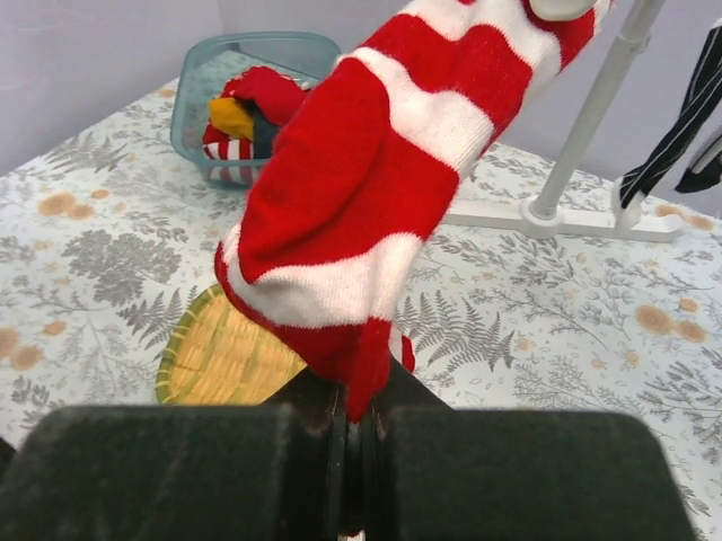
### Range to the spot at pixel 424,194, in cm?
8.3

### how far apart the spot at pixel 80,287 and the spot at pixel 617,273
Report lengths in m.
0.649

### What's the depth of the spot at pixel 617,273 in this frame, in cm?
54.8

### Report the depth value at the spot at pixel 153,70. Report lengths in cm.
81.4

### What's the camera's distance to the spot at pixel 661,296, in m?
0.527

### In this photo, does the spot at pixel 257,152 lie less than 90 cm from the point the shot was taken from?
Yes.

